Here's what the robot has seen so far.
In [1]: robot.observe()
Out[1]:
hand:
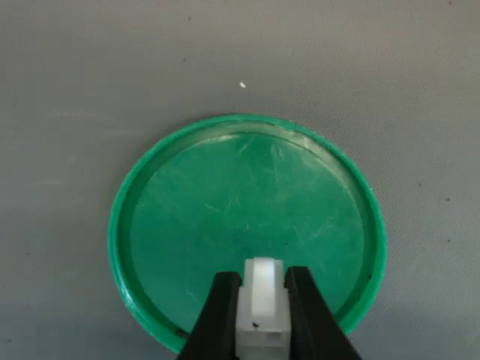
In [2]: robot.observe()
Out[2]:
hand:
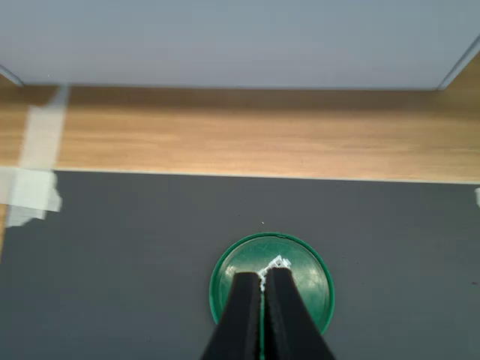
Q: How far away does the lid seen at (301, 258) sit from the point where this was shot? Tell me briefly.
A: About 13 in.
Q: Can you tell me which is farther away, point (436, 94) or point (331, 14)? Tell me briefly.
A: point (436, 94)
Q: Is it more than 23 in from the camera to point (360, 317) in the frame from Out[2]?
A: no
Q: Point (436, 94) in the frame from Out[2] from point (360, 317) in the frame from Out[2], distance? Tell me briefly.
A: It's about 7 in.
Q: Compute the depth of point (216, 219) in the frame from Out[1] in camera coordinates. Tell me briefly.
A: 6 in or so.
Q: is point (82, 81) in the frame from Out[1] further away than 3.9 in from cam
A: yes
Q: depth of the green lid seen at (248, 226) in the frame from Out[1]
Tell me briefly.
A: About 6 in.
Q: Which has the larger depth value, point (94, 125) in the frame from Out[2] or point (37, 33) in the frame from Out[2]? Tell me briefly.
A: Point (94, 125) in the frame from Out[2] is further.
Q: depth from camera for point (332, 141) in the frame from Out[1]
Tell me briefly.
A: Somewhere near 6 in.
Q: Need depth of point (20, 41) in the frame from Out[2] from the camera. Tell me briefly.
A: About 13 in.
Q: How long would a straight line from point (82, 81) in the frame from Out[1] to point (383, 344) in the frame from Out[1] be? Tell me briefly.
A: Looks like 5 in.
